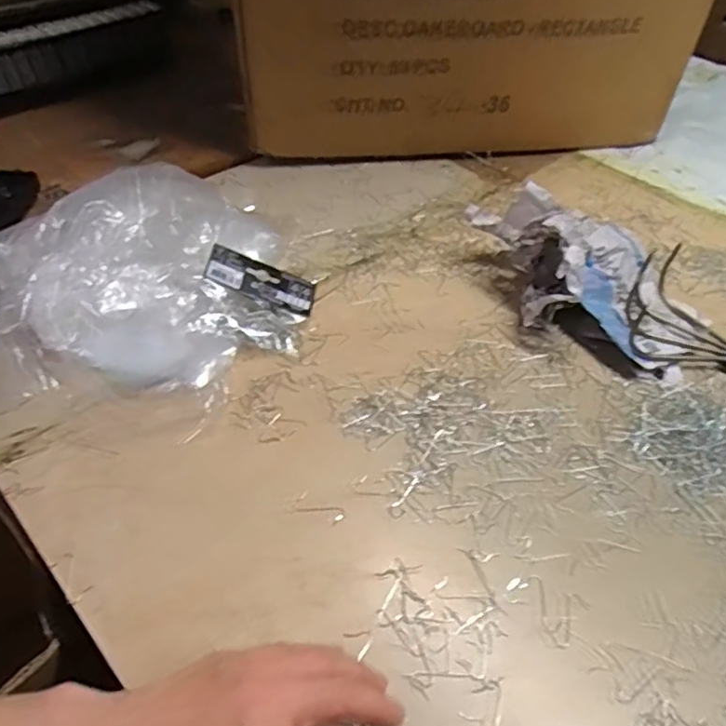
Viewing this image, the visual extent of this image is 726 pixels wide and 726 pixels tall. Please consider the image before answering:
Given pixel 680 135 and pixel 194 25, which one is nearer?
pixel 680 135

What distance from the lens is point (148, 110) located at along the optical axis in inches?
34.43

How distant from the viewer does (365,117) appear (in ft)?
2.338

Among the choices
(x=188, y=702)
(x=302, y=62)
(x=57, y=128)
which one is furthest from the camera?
(x=57, y=128)

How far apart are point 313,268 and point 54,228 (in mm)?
228

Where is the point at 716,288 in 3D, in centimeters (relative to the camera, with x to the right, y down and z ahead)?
(34.3, -7.2, 59.1)

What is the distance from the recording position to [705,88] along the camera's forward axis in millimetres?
915

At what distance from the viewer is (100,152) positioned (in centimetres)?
73.8

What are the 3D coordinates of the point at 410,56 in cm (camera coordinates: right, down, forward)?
(5.1, -32.5, 66.2)

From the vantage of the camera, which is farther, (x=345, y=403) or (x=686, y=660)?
(x=345, y=403)

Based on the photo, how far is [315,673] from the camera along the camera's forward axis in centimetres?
28.9

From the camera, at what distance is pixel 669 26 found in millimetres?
683

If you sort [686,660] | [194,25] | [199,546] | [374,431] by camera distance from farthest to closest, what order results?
[194,25] > [374,431] > [199,546] > [686,660]

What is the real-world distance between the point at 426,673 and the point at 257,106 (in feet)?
1.985

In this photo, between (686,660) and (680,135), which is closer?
(686,660)

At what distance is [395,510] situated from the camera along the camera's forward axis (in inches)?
16.31

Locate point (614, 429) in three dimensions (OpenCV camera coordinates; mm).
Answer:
(192, 51, 464)

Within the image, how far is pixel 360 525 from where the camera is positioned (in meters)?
0.406

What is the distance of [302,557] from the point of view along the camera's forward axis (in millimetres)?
390

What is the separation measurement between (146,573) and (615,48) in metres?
0.711

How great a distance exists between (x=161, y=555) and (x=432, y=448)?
0.653 ft

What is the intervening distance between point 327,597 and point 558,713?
0.472 ft

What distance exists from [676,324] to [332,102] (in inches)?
16.88
